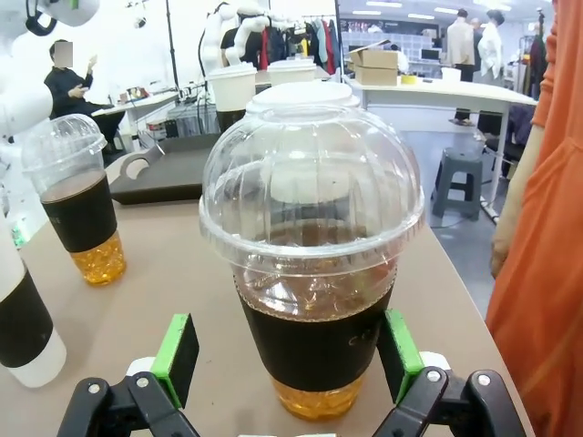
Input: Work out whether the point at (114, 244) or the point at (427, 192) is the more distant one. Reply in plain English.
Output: The point at (427, 192) is further away.
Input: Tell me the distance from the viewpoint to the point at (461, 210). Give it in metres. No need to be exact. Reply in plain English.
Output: It's roughly 2.1 metres from the lens.
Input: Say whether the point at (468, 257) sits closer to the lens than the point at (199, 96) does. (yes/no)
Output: Yes.
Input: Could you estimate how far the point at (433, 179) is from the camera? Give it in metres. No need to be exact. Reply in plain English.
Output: Somewhere near 2.6 metres.
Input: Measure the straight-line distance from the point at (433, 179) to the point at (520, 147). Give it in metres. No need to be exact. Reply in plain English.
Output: It comes to 0.8 metres.
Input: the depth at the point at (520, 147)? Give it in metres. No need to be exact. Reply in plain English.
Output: Estimated at 2.1 metres.
